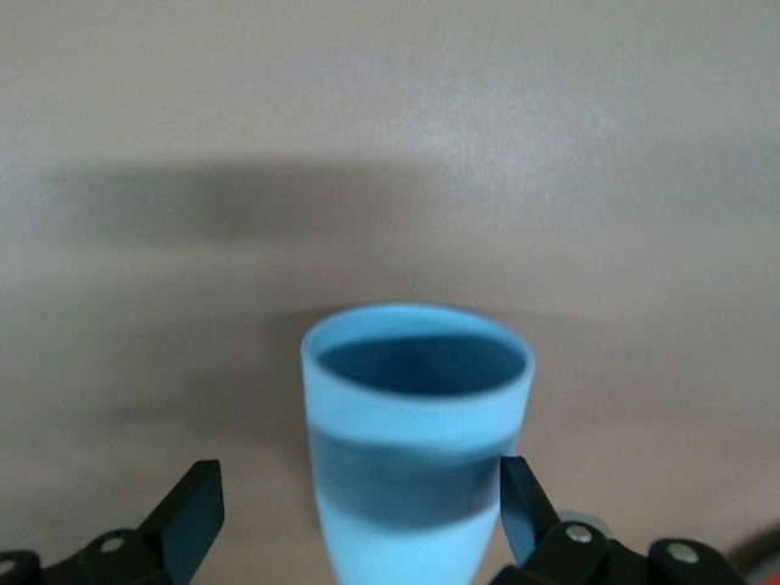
How far must the end effector travel sideways and vertically to aim directly at the cup at (410, 457) in inches? Return JSON. Count right and up as positive. -> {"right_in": 0.6, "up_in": 0.5}
